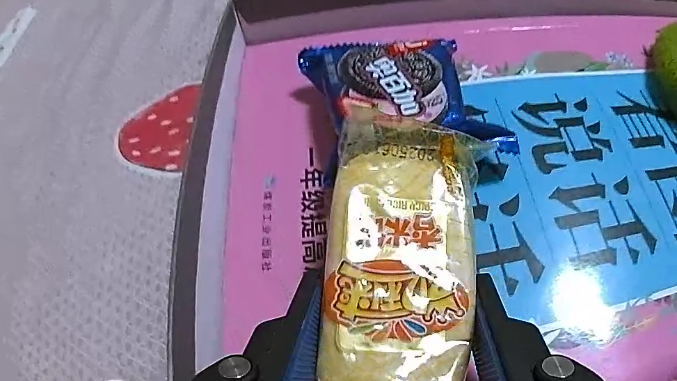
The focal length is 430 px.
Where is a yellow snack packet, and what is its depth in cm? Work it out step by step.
Position in the image: (394, 274)
Edge pixels: (326, 264), (475, 278)
Apparent span = sqrt((475 - 326)^2 + (278 - 264)^2) = 150 px
Real span: about 4.0 cm
Distance = focal length * real span / apparent span = 430 * 4.0 / 150 = 11.5 cm
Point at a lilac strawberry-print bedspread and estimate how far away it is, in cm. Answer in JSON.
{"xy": [59, 44], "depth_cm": 22.5}
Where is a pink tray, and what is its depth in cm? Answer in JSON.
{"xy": [268, 86], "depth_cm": 19.4}
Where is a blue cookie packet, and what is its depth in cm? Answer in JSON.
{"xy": [387, 80], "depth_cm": 16.2}
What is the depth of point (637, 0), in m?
0.222
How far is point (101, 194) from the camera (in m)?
0.160
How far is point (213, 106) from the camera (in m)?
0.165
